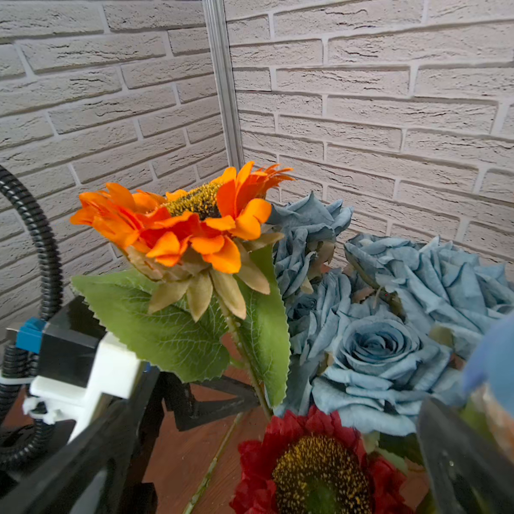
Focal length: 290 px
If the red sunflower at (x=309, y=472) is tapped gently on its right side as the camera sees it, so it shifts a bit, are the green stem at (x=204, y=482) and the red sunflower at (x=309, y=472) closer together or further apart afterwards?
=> closer together
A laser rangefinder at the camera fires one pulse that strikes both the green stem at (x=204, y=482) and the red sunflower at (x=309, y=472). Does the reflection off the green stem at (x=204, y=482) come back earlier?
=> no
